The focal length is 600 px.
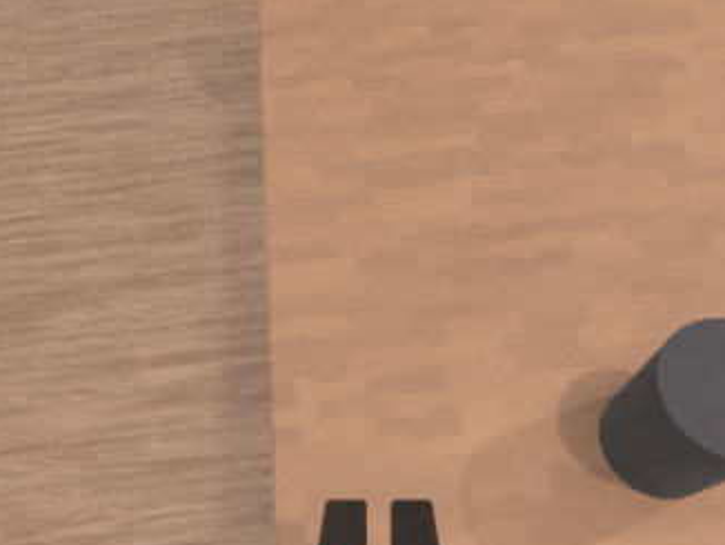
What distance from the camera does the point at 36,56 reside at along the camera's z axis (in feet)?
5.313

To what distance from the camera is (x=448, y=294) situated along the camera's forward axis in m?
0.317

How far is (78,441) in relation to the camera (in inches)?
42.89

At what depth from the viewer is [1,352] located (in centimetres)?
119.2

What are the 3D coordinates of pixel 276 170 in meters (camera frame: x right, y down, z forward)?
(-0.051, -0.061, 0.368)

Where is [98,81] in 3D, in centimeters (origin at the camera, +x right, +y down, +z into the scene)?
(-65.6, -47.5, 155.9)

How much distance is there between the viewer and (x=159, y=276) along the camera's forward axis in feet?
4.120

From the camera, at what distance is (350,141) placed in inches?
14.78

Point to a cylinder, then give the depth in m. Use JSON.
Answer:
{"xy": [708, 410], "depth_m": 0.204}

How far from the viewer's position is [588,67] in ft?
1.292

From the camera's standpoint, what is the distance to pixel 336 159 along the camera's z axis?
36.9 cm
